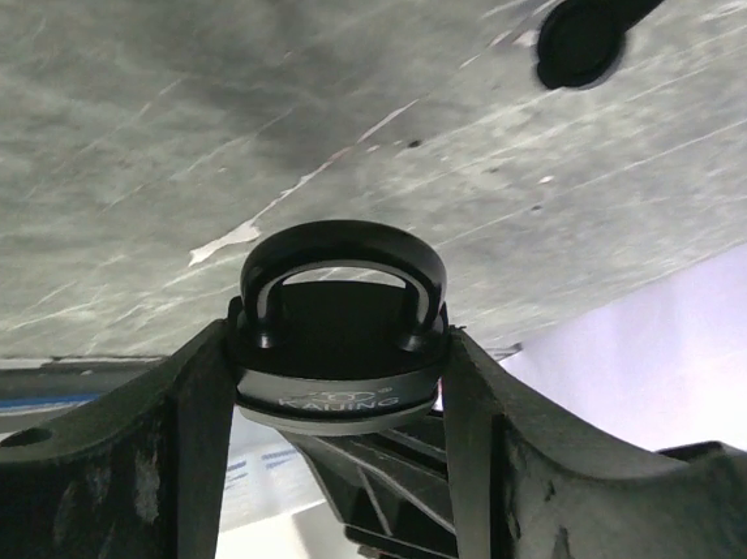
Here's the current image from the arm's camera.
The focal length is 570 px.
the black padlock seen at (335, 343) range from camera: 5 in.
